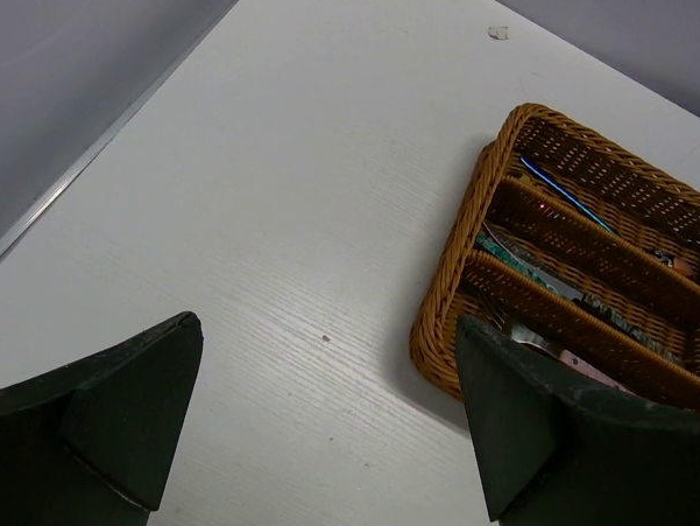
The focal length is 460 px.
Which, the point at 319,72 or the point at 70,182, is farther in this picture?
the point at 319,72

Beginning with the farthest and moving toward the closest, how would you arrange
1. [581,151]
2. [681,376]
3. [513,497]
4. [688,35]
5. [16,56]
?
[688,35], [581,151], [681,376], [16,56], [513,497]

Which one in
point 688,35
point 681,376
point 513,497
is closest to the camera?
point 513,497

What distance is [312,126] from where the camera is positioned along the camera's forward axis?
17.89 inches

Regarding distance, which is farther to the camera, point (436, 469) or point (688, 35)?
point (688, 35)

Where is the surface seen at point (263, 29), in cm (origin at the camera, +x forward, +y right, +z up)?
(48.4, -9.1, 24.6)

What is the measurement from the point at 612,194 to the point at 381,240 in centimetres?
26.0

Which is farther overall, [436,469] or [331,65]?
[331,65]

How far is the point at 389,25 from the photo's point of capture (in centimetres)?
52.6

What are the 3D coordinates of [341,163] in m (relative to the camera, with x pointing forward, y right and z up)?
(0.446, -0.008, 0.096)

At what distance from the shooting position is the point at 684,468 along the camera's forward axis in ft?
0.165

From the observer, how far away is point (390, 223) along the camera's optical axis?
1.424 ft

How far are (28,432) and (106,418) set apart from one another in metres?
0.023

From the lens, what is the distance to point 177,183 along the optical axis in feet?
1.319

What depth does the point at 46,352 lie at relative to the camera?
0.332 m

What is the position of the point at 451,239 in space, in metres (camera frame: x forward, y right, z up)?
(0.414, 0.091, 0.021)

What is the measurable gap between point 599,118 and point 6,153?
0.610 meters

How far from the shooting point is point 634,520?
61 mm

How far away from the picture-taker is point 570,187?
0.487 metres

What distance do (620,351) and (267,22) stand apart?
0.470m

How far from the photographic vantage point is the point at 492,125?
0.506 m

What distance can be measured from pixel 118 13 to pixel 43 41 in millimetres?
79

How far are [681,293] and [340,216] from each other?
325 millimetres
